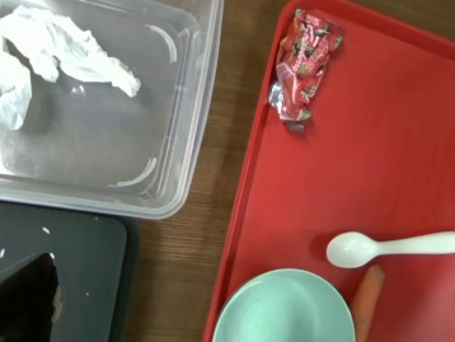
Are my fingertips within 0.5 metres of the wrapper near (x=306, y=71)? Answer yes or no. Yes
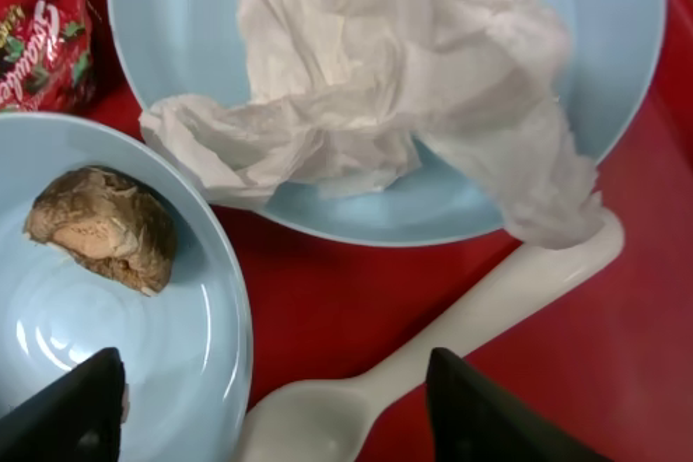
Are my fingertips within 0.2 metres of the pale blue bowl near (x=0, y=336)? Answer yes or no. Yes
